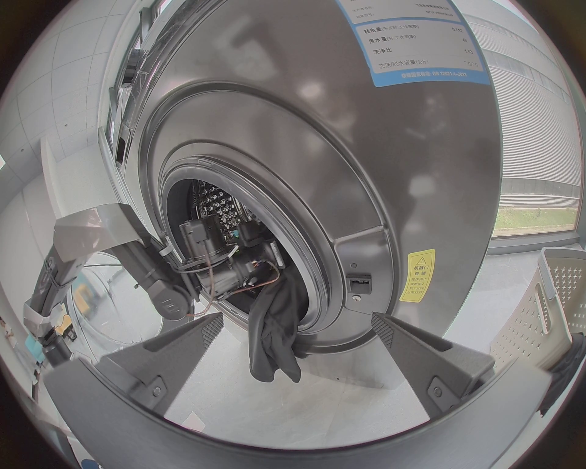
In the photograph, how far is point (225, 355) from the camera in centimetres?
53.3

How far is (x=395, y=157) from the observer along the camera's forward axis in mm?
68

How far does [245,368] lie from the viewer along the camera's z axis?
0.472m

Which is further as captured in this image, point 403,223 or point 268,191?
point 268,191

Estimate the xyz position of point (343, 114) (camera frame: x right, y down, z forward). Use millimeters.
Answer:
(26, -61, 68)

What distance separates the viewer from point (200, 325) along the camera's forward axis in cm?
7.1

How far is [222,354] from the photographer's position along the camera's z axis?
53.8 centimetres

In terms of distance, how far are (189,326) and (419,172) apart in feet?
0.476

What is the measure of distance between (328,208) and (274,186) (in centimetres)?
4.5

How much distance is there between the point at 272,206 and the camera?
126 mm

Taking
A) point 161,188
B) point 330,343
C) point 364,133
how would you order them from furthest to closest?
point 330,343 → point 161,188 → point 364,133

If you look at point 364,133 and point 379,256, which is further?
point 379,256

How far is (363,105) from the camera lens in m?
0.061

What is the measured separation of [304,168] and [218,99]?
0.087m

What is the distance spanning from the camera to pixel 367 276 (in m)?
0.124

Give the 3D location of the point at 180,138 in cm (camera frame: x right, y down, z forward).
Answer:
(-12.2, -10.3, 13.1)

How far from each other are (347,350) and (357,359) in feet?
0.147
